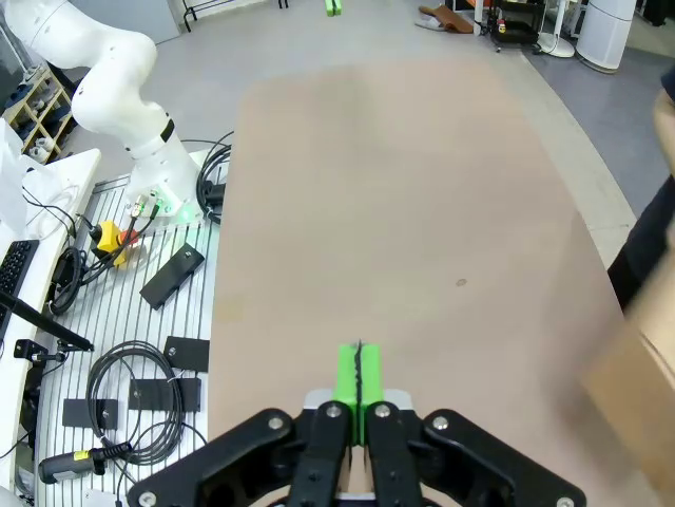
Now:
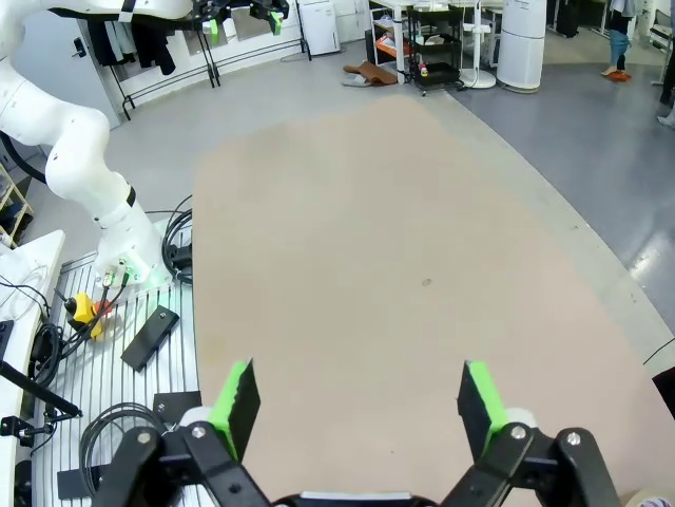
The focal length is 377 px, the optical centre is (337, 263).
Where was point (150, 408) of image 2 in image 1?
[161, 350]
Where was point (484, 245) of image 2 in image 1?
[531, 253]
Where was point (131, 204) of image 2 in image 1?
[166, 138]
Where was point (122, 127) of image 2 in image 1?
[181, 38]
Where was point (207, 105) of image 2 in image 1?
[272, 27]
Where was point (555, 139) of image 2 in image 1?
[624, 128]
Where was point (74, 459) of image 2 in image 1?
[81, 389]
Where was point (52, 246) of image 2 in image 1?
[86, 166]
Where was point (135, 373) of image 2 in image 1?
[152, 310]
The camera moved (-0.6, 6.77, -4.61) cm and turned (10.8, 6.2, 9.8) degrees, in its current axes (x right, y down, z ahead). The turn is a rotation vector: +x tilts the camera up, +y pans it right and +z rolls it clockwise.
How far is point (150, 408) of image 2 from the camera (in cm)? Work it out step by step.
Same point in image 1: (161, 350)
Lens distortion: too large to triangulate
Depth: about 61.8 cm
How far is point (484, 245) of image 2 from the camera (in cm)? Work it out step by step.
Same point in image 1: (531, 253)
Lens distortion: too large to triangulate
Depth: about 57.8 cm
